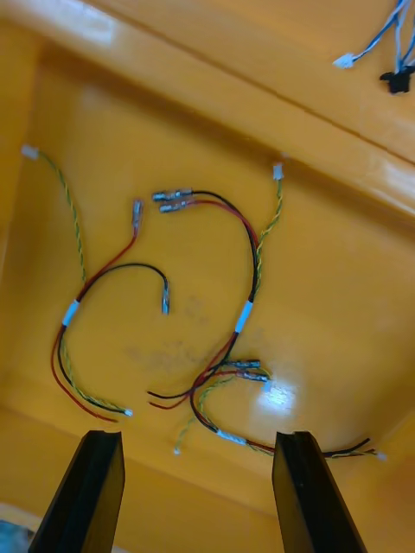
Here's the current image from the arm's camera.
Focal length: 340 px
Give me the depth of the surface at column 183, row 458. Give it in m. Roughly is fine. approx. 0.28 metres
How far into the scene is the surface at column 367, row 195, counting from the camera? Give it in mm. approx. 125 millimetres
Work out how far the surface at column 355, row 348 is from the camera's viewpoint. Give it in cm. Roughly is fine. approx. 22 centimetres
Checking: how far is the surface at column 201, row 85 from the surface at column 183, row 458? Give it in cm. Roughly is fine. approx. 27 centimetres
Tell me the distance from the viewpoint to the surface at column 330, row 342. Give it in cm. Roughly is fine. approx. 22 centimetres
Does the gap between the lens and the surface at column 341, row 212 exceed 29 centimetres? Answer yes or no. no
